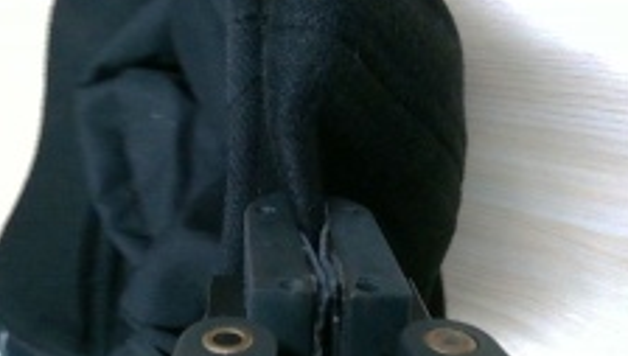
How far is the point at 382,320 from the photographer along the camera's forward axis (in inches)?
3.08

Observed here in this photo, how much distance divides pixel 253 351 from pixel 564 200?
167 mm

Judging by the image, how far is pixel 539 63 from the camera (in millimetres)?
216

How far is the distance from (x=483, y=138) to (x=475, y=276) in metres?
0.049

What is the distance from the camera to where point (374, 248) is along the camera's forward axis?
0.297 ft

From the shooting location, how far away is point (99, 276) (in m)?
0.309

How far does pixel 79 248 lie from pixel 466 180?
0.201 m

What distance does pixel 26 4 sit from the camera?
40.0cm

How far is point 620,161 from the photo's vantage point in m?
0.202

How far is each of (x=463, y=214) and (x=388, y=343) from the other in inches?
6.10

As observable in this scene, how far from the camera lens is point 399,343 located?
7.4cm

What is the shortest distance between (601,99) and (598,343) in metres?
0.078

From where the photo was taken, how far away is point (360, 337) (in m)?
0.078

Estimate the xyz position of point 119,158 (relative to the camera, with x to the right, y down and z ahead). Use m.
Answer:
(-0.095, -0.010, 0.289)

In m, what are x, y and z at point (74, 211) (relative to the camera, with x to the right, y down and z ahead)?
(-0.128, 0.018, 0.313)

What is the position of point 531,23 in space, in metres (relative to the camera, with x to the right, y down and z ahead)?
(0.073, -0.052, 0.219)

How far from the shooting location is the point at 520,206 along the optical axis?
0.217m
